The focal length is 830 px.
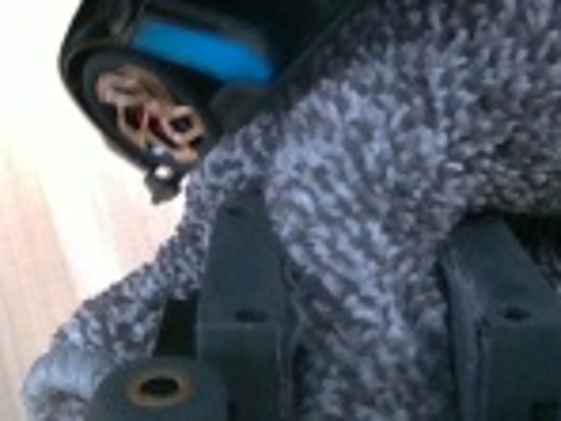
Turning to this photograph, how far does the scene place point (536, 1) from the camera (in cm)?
8.1

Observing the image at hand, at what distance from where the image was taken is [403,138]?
3.32 inches

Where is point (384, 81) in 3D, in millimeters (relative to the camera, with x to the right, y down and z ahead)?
(11, -13, 86)

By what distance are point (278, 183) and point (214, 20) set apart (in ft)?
0.071

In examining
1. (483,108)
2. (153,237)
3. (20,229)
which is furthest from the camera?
(20,229)

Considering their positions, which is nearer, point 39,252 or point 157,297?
point 157,297

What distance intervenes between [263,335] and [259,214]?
0.024 meters

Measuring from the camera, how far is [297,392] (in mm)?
81

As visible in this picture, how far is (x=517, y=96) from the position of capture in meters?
0.081

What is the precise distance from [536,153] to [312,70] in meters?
0.025

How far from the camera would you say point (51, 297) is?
238mm

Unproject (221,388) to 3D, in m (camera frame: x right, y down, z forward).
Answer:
(-0.005, 0.014, 0.067)

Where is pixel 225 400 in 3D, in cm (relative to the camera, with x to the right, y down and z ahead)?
(-0.4, 1.5, 6.6)

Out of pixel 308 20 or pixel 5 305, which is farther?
pixel 5 305

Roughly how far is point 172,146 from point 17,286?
0.167 metres

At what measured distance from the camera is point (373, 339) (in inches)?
3.27

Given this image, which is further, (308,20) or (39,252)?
(39,252)

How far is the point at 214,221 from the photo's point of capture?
0.301ft

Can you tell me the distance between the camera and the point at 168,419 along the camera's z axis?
64 mm

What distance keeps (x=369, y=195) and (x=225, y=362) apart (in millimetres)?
24

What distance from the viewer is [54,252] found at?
24.7 cm

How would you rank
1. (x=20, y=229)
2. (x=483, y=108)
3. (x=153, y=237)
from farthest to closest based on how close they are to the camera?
(x=20, y=229) > (x=153, y=237) > (x=483, y=108)
